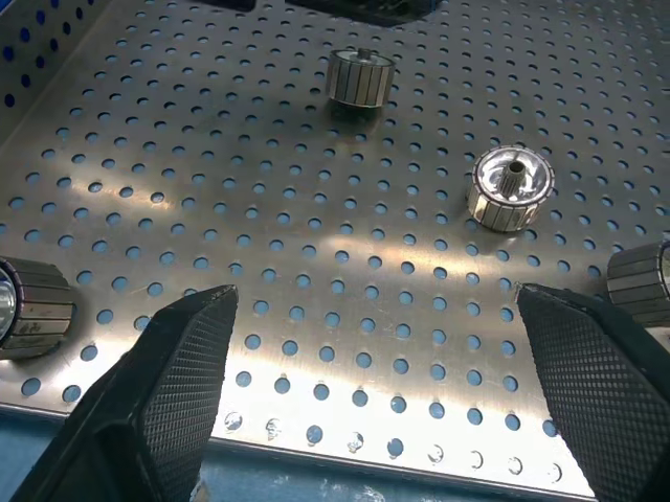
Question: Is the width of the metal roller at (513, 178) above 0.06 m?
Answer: No.

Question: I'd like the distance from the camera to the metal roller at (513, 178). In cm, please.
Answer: 20.4

